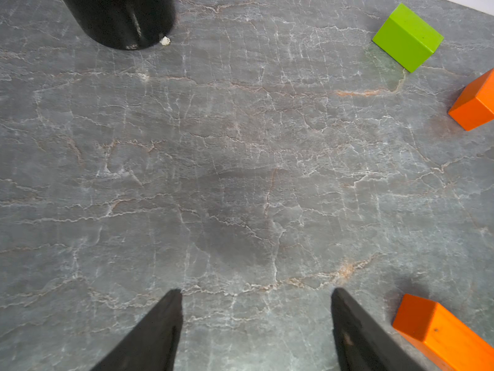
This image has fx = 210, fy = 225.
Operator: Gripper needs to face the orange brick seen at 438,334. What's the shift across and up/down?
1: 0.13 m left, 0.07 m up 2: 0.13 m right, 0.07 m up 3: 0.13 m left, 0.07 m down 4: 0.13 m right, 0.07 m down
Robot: 4
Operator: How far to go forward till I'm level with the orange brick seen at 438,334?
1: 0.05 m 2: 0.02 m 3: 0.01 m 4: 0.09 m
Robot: 2
